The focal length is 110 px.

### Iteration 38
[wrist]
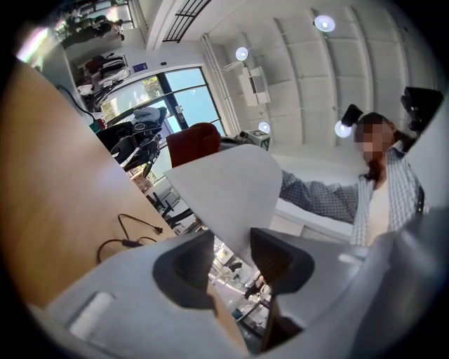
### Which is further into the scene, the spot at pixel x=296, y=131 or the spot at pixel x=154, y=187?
the spot at pixel x=296, y=131

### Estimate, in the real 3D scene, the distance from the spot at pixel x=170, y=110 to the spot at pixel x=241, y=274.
705 cm

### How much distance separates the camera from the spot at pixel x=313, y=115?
281 cm


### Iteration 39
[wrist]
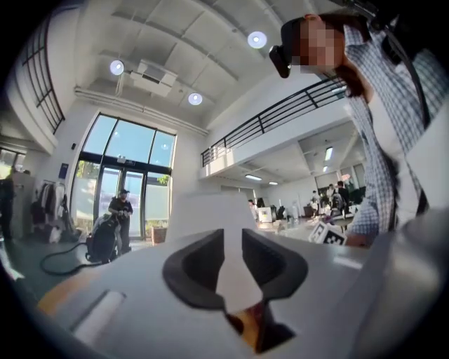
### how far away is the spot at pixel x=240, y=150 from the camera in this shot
294 cm

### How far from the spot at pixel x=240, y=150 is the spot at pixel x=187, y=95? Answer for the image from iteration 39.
307 cm

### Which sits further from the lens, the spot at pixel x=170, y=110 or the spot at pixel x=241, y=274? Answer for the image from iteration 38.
the spot at pixel x=241, y=274

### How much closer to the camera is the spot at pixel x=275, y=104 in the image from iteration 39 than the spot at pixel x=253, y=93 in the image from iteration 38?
75 cm

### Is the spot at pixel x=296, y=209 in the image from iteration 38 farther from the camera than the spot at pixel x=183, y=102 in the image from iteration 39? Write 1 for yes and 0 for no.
0

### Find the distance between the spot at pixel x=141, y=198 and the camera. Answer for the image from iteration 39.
276 cm

